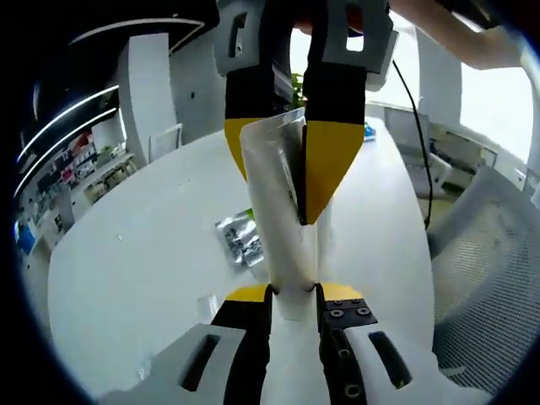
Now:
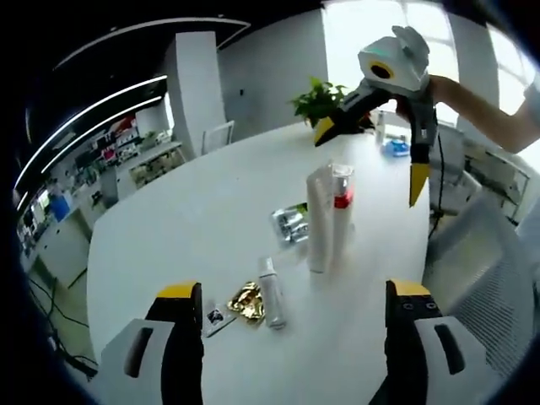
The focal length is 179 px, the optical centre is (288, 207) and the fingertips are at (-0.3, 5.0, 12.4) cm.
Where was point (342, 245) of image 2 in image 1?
[323, 259]
